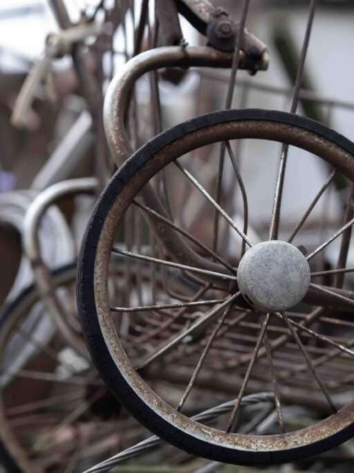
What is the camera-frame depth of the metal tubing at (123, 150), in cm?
186.7
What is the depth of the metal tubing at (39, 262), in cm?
259.7
